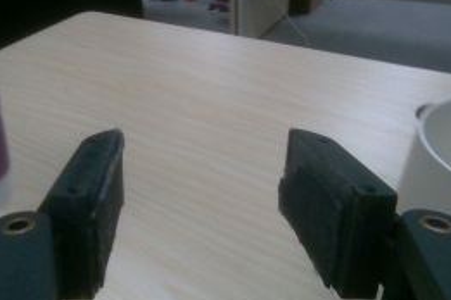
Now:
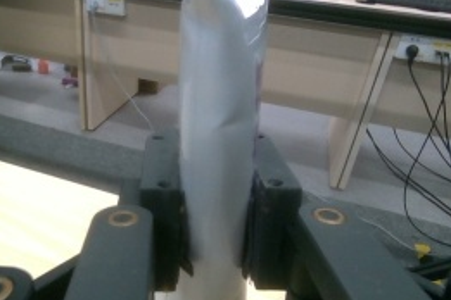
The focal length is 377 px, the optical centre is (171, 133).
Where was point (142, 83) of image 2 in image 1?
[293, 3]
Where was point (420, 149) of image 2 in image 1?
out of view
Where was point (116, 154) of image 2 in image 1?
hidden
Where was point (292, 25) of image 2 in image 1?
out of view
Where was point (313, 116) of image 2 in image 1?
out of view
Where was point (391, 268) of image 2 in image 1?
on the gripper
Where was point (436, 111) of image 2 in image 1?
out of view
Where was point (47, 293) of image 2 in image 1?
on the gripper
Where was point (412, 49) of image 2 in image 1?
out of view
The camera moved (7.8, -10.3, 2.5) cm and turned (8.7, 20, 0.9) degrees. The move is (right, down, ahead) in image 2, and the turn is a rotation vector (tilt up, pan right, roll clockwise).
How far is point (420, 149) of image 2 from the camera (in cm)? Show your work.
Same point in image 1: out of view, so can't triangulate
Depth ≈ 188.1 cm
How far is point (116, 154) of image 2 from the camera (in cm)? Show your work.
Same point in image 1: hidden, so can't triangulate
Depth ≈ 170.4 cm
